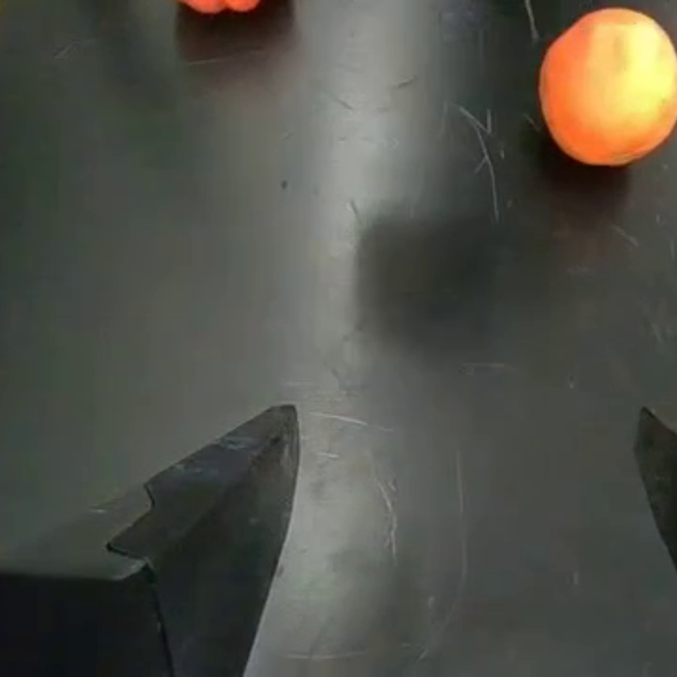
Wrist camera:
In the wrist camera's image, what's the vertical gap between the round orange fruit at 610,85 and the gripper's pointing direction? The up/down move of the end effector in its own frame that lines it up with the round orange fruit at 610,85 is 6.6 centimetres up.
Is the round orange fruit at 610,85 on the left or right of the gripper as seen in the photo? The round orange fruit at 610,85 is positioned to the gripper's right.
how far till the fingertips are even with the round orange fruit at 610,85 Depth-wise, along the approach, the round orange fruit at 610,85 lies in front of the fingers by 21.8 centimetres.
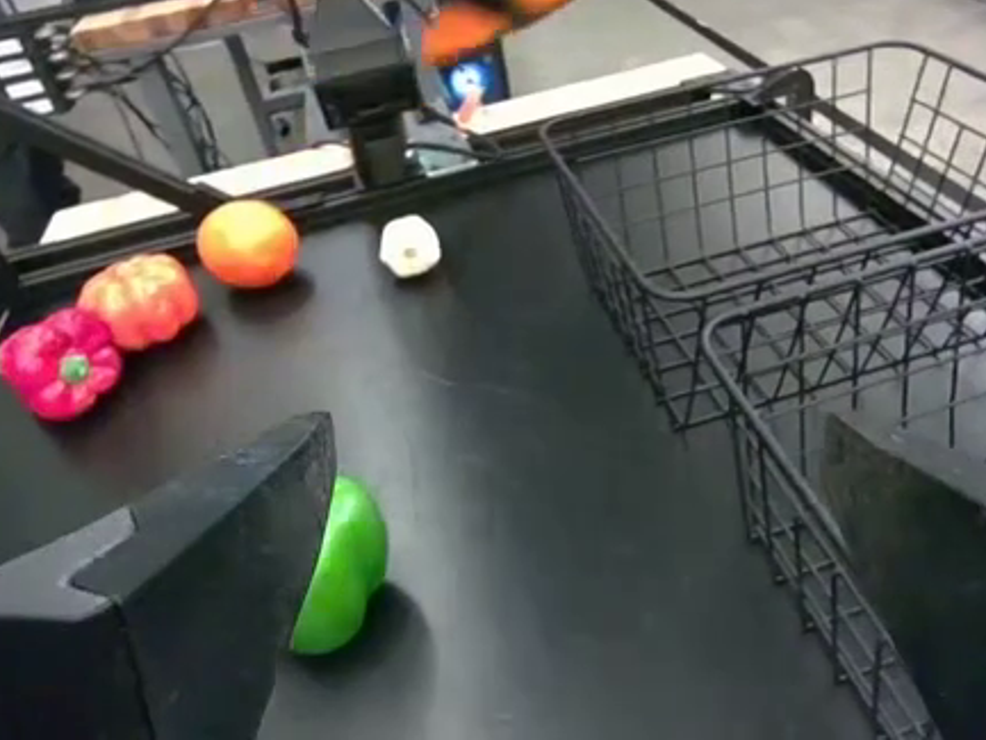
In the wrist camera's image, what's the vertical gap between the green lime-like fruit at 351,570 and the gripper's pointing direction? The up/down move of the end effector in its own frame that lines it up with the green lime-like fruit at 351,570 is 15.7 centimetres down.
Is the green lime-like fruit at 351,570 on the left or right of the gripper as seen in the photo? The green lime-like fruit at 351,570 is positioned to the gripper's left.
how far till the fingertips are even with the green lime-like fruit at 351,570 Depth-wise, along the approach, the green lime-like fruit at 351,570 lies in front of the fingers by 17.0 centimetres.
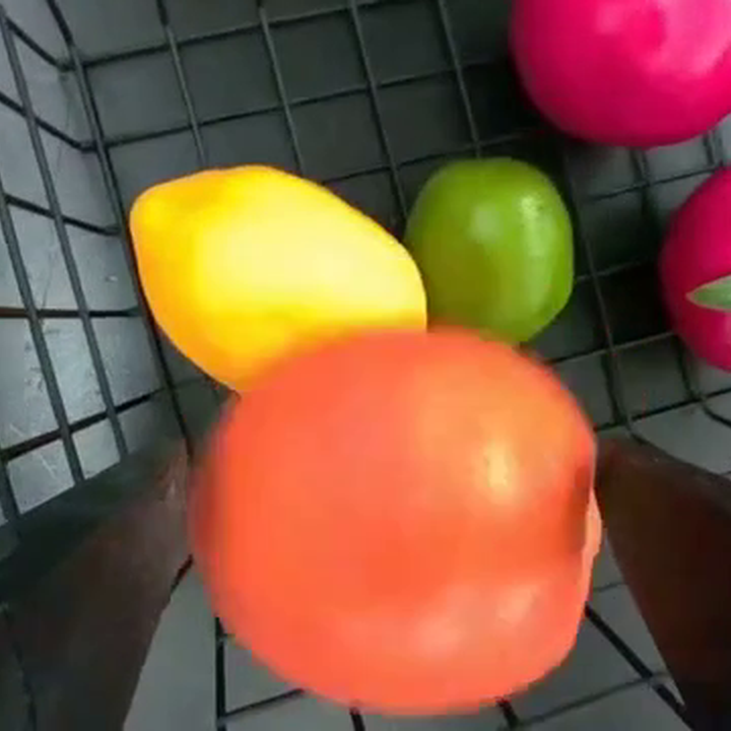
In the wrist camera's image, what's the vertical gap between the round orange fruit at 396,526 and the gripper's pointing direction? The up/down move of the end effector in its own frame that lines it up with the round orange fruit at 396,526 is 0.4 centimetres down.
